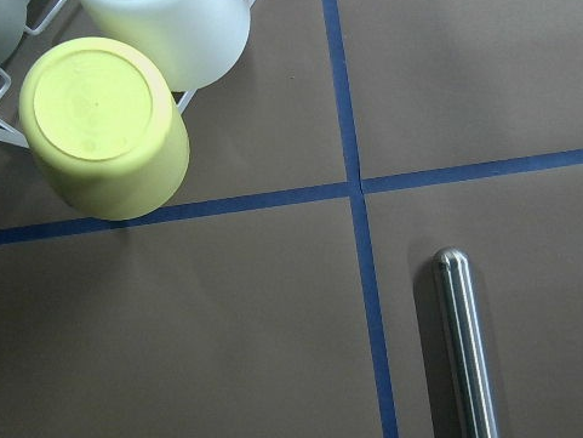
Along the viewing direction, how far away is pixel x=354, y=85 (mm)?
Around 372 millimeters.

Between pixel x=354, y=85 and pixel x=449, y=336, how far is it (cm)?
Just about 17.3 centimeters.

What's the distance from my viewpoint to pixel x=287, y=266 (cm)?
37.1 centimeters.

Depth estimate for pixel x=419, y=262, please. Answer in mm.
370 millimeters.

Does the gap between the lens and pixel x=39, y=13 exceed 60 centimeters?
no

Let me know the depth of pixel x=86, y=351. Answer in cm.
37.1 centimeters, roughly.

